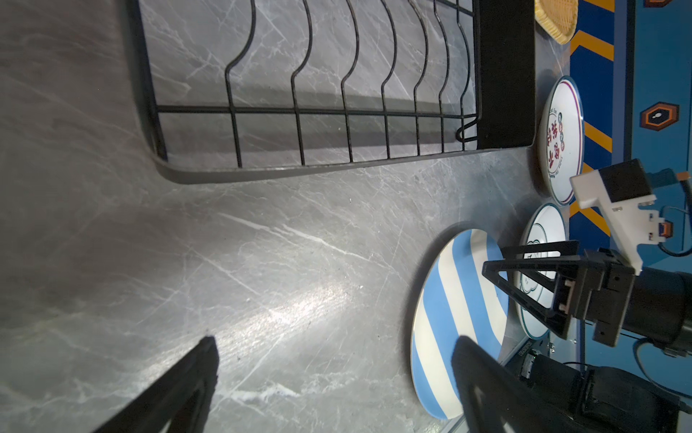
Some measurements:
<question>To keep the part of the striped plate at pixel 462,305 in view, which half of the photo should you cover, the left or right?</question>
<answer>Left</answer>
<question>Should a planner that only sees the left half of the picture be able to grasp the striped plate at pixel 462,305?</question>
<answer>No</answer>
